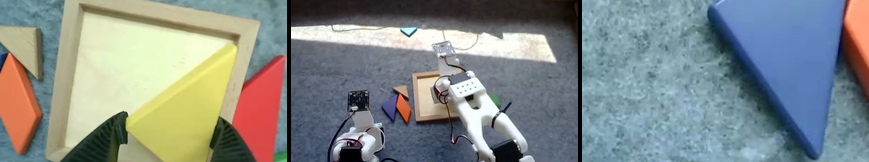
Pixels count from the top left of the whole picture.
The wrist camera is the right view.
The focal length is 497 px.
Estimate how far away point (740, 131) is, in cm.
13.3
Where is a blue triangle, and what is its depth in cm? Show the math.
Location: (796, 45)
Endpoints: (709, 10), (843, 33)
Size in the image = √((843 - 709)² + (33 - 10)²) = 136 px
Physical size ≈ 3.4 cm
Depth = focal length × physical size / size in the image = 497 × 3.4 / 136 = 12.4 cm
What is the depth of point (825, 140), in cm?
13.3
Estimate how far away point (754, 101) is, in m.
0.133
